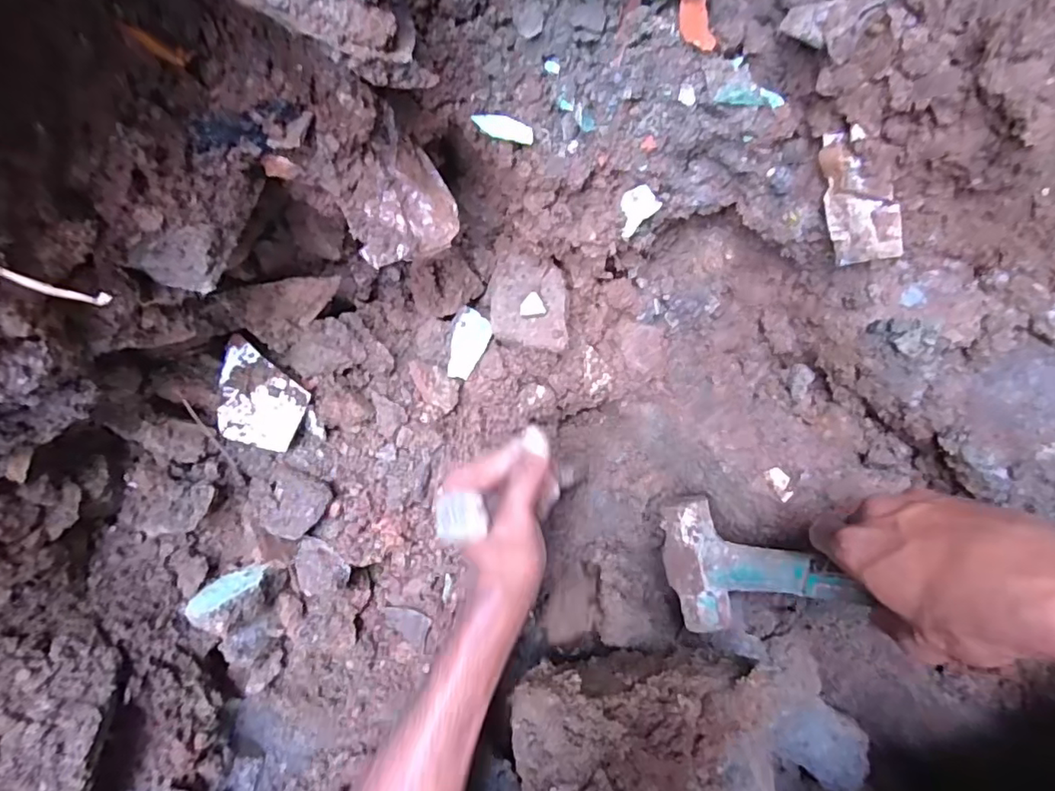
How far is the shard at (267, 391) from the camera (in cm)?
41.3
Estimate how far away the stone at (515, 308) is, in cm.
45.6
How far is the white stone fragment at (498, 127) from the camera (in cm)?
36.1
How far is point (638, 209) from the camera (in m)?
0.41
